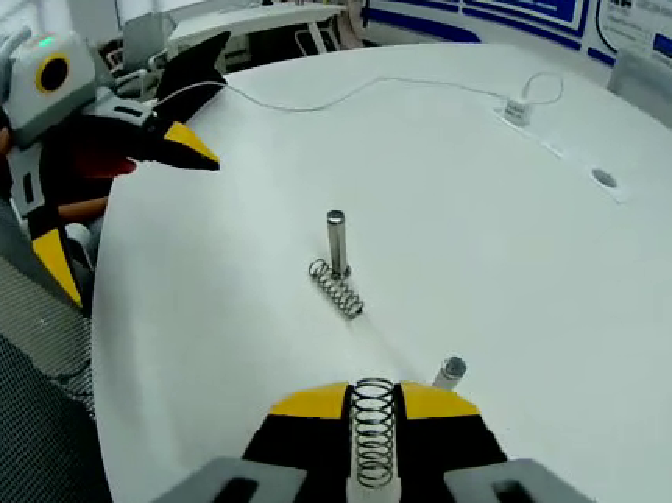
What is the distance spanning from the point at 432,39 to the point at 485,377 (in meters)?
3.404

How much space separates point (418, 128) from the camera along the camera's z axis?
40.8 centimetres

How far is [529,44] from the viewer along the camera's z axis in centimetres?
173.9

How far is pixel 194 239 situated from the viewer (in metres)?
0.289

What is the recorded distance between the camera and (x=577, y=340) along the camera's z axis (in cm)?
18.9

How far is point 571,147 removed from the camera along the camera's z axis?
376mm

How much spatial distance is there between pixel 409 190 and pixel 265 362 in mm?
211

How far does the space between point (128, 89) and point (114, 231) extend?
2.251m

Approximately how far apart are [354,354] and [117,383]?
18.0cm

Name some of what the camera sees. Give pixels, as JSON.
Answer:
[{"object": "spring", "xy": [373, 429]}]

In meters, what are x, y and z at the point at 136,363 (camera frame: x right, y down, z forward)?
(-0.152, 0.085, 0.204)

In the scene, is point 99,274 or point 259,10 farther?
point 259,10

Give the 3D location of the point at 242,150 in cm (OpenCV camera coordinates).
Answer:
(-12.2, -12.7, 39.5)

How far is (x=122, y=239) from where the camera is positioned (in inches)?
11.65

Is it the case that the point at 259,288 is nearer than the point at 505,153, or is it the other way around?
the point at 259,288

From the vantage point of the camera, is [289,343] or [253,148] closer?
[289,343]

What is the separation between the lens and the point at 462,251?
259mm

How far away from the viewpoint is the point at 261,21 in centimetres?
161.3
